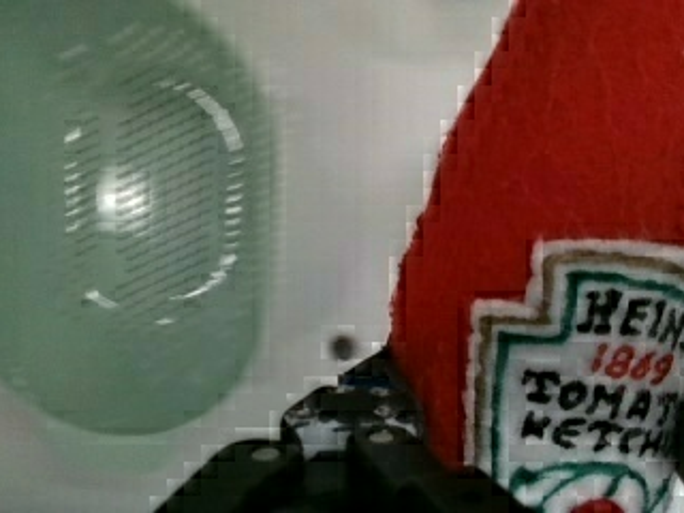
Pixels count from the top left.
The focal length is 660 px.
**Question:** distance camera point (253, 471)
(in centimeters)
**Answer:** approximately 10.0 cm

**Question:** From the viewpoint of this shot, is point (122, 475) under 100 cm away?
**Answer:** yes

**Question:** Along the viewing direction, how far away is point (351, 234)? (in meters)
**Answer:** approximately 0.420 m

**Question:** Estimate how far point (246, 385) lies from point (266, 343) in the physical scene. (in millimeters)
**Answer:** approximately 29 mm

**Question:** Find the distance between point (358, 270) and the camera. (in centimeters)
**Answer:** approximately 42.0 cm

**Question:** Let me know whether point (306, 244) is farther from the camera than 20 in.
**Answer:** no

